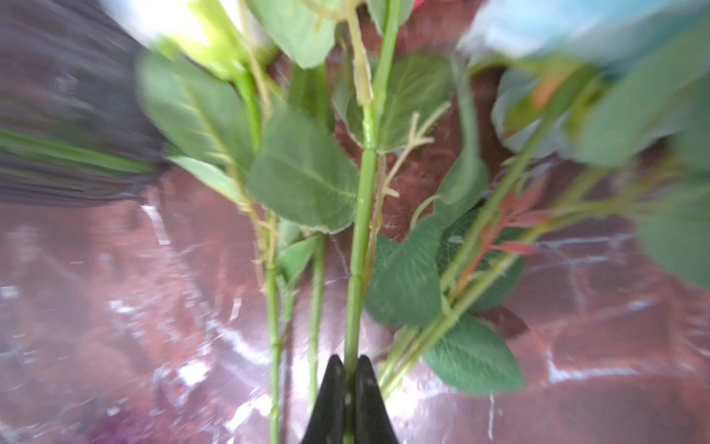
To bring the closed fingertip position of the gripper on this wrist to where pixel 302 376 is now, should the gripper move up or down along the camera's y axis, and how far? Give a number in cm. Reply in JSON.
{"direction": "down", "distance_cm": 3.0}

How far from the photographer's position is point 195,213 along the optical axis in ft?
0.495

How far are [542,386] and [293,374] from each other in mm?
123

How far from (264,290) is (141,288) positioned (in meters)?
0.091

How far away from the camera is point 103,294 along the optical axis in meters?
0.172

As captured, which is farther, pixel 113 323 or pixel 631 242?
pixel 113 323

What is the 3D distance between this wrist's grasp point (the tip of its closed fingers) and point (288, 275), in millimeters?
46

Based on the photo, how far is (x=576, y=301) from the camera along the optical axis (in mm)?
109

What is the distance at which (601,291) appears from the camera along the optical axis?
10.7cm

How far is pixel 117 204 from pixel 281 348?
140 millimetres

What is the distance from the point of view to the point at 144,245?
0.529 feet

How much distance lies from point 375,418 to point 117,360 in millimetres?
203

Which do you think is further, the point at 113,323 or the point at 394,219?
the point at 113,323

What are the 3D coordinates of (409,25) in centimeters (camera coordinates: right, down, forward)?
(3.0, -8.7, 11.7)

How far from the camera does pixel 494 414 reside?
0.119 m

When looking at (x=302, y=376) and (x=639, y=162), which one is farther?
(x=302, y=376)

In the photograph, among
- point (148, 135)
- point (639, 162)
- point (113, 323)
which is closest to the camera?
point (639, 162)

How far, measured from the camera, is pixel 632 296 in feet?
0.342

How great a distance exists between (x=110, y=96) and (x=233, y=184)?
6.5cm

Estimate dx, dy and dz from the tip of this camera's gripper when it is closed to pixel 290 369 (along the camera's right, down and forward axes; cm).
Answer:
(-3.0, 2.7, 4.8)

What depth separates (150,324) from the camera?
6.45 inches

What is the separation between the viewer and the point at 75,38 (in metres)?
0.098

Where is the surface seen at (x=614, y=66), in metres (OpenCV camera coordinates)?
(0.075, -0.041, 0.070)

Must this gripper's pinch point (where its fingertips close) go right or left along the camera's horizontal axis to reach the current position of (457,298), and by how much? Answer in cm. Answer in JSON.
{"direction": "right", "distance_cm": 4.7}

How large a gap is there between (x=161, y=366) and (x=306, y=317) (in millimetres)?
110

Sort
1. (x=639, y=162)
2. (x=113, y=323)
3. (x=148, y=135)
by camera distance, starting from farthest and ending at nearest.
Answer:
(x=113, y=323)
(x=148, y=135)
(x=639, y=162)

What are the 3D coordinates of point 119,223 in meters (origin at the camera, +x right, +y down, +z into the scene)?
(-0.149, 0.000, 0.165)
